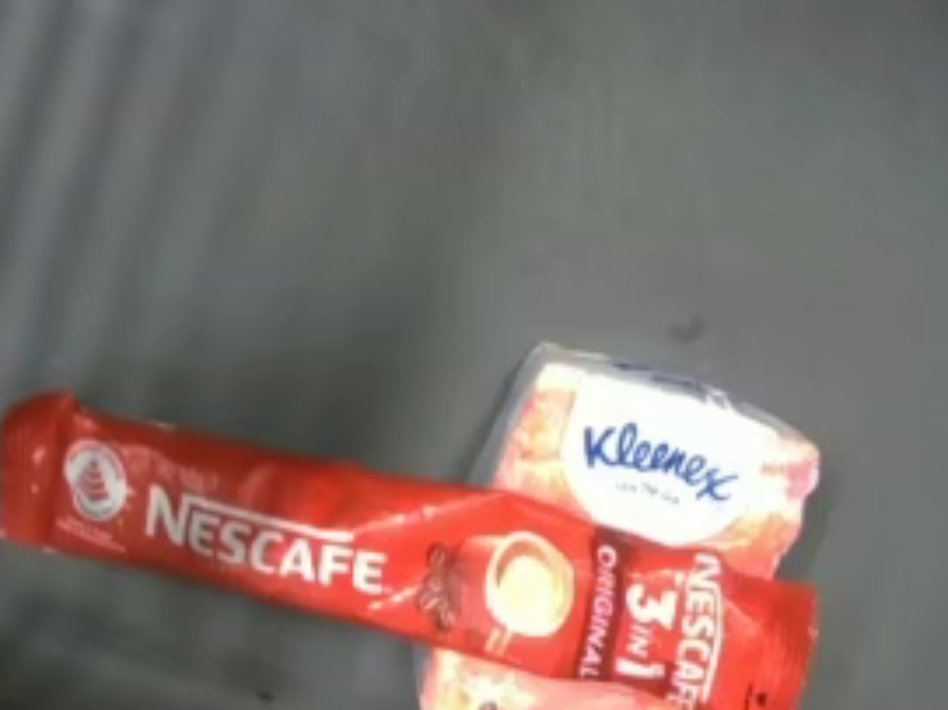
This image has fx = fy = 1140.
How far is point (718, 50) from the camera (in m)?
0.21
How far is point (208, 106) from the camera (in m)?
0.20
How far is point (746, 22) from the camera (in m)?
0.21
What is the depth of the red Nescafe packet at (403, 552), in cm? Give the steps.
Real size ≈ 2.7 cm
Edges: (383, 628), (422, 483)
Size in pixels = √((422 - 383)² + (628 - 483)²) = 150 px
Distance from the camera = focal length × real size / size in pixels = 1140 × 2.7 / 150 = 20.5 cm
